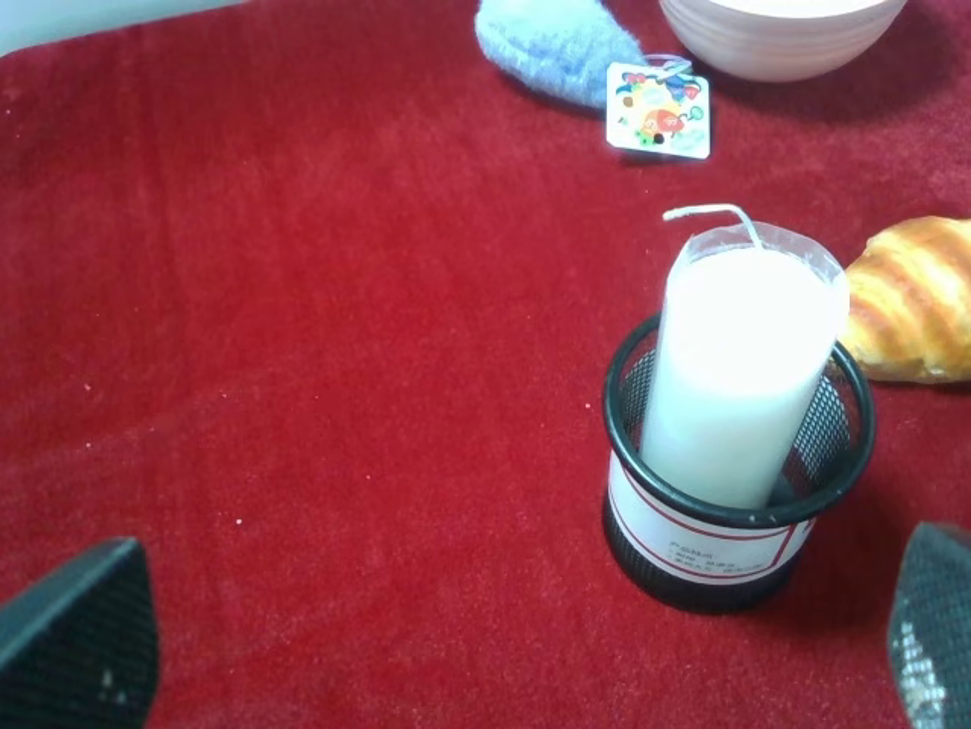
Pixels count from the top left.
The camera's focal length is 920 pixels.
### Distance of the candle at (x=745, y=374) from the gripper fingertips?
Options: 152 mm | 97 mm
152 mm

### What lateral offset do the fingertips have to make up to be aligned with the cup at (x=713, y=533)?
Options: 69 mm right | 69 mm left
69 mm right

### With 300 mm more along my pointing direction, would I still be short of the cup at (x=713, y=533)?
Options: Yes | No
No

